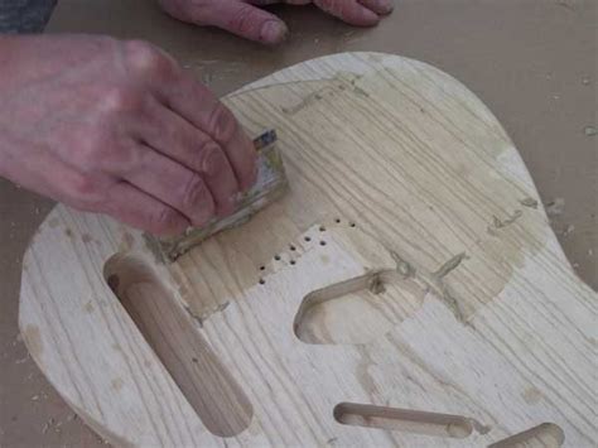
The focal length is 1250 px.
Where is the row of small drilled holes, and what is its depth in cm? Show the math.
Location: (294, 247)
Edges: (259, 280), (353, 222)
Size in the image = sqrt((353 - 259)**2 + (280 - 222)**2) = 110 px
Real size ~ 5.8 cm
Depth = focal length * real size / size in the image = 1250 * 5.8 / 110 = 65.9 cm
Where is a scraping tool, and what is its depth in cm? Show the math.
Location: (244, 207)
Edges: (163, 260), (281, 160)
Size in the image = sqrt((281 - 163)**2 + (260 - 160)**2) = 155 px
Real size ~ 8.1 cm
Depth = focal length * real size / size in the image = 1250 * 8.1 / 155 = 65.3 cm
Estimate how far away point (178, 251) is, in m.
0.650
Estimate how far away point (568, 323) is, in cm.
60.6
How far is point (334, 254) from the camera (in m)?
0.646
